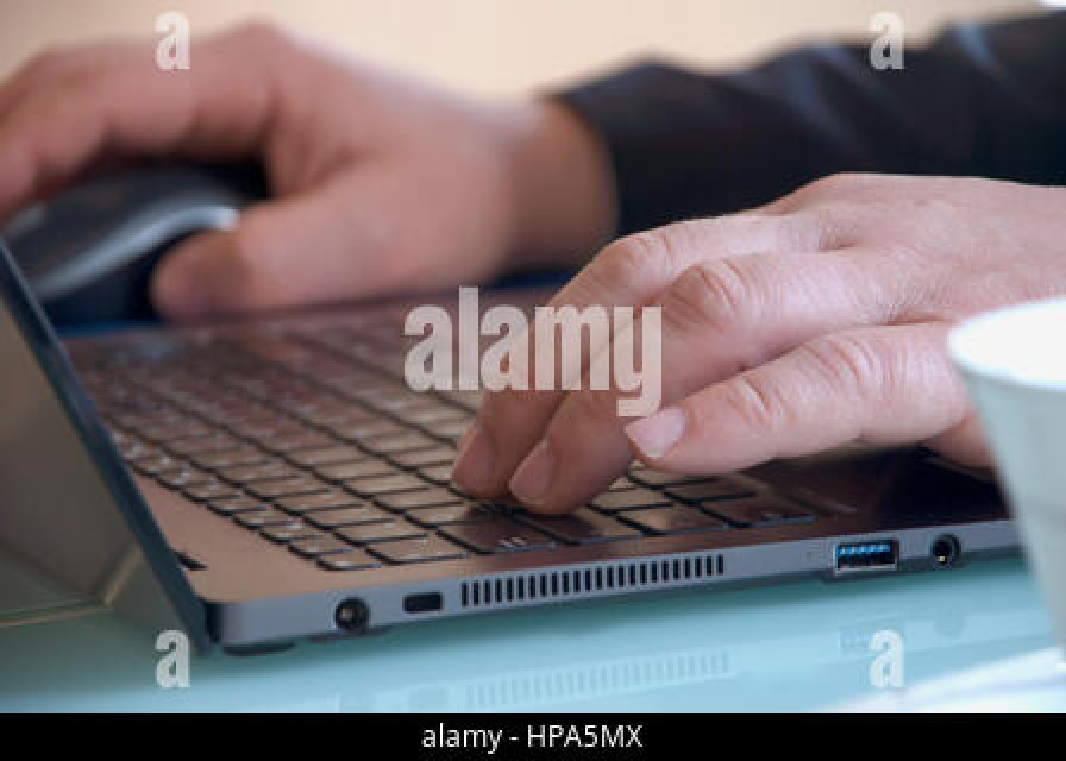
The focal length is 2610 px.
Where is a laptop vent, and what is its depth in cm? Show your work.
Position in the image: (591, 581)
Edge pixels: (460, 598), (724, 564)
Size in the image = √((724 − 460)² + (598 − 564)²) = 266 px
Real size ≈ 5.8 cm
Distance from the camera = focal length × real size / size in the image = 2610 × 5.8 / 266 = 56.9 cm
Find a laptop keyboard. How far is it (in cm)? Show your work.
Position in the image: (360, 453)
Edge pixels: (89, 388), (810, 517)
Size in the image = √((810 − 89)² + (517 − 388)²) = 732 px
Real size ≈ 19.3 cm
Distance from the camera = focal length × real size / size in the image = 2610 × 19.3 / 732 = 68.8 cm
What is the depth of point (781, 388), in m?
0.582
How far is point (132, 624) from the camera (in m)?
0.586
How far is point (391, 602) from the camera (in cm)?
55.9
